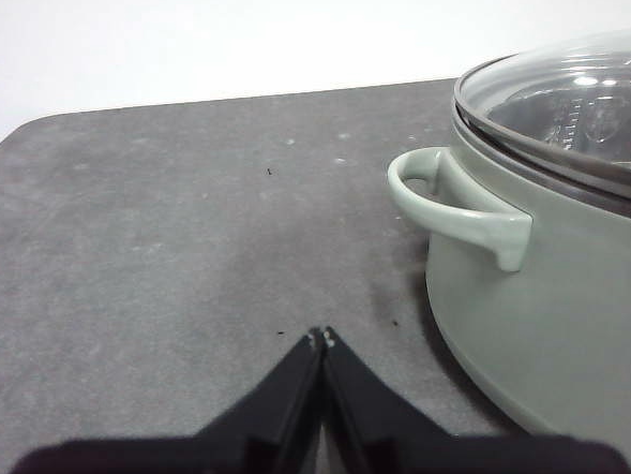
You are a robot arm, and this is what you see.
<question>Find the depth of the spot at pixel x=274, y=62. A rough figure will do.</question>
<answer>727 millimeters</answer>
<question>Find which of the spot at pixel x=246, y=29 and the spot at pixel x=325, y=166 lies farther from the camera.</question>
<answer>the spot at pixel x=246, y=29</answer>
<question>Along the viewing direction, how far away is the spot at pixel x=345, y=19? A rough figure will do.</question>
<answer>704 millimeters</answer>
<question>The spot at pixel x=184, y=60 closer than 420 millimeters to the lens?</question>
<answer>no</answer>
<question>Checking: how far is the spot at pixel x=577, y=234 from my camera right now? A rough figure will do.</question>
<answer>167 millimeters</answer>
<question>Measure the straight-line distance from the spot at pixel x=184, y=60 to the spot at pixel x=325, y=166. A rough figure will do.</question>
<answer>335 millimeters</answer>
<question>distance from camera to the spot at pixel x=399, y=403? A rough figure will do.</question>
<answer>88 millimeters</answer>
